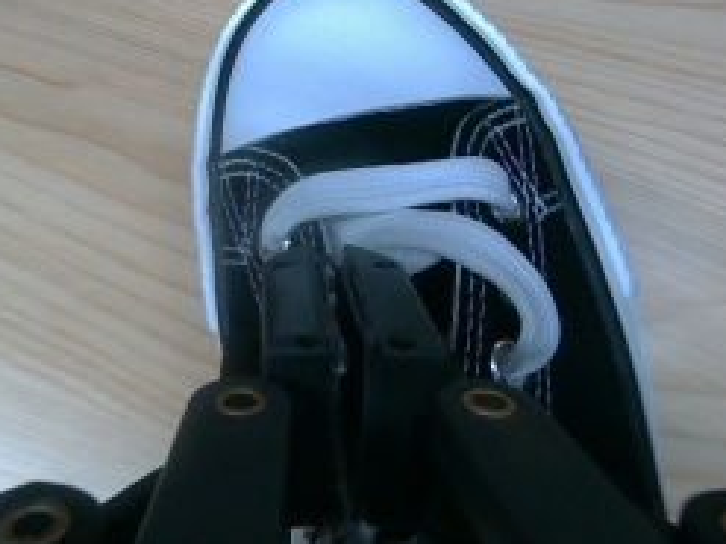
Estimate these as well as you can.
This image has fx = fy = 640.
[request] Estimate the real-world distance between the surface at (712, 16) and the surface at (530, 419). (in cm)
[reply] Somewhere around 18.2 cm.
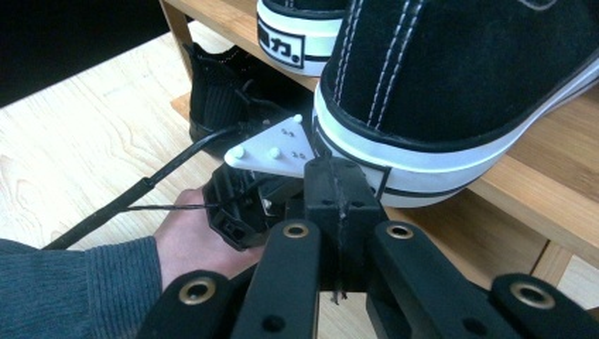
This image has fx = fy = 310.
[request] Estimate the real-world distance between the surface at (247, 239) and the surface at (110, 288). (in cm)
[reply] Somewhere around 10.0 cm.
